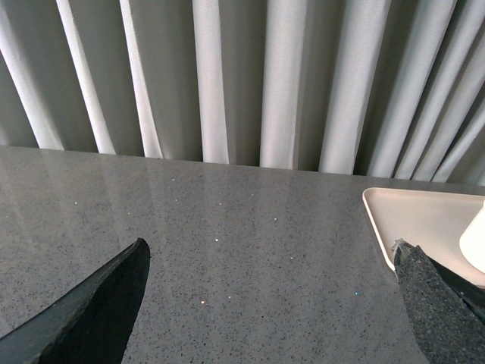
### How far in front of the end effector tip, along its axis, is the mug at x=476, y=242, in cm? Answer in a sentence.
The mug at x=476, y=242 lies ahead of the gripper tips, along the gripper axis, by 23.0 centimeters.

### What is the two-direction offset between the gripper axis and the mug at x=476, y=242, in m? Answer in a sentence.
Move the gripper 0.303 meters to the right and 0.194 meters down.

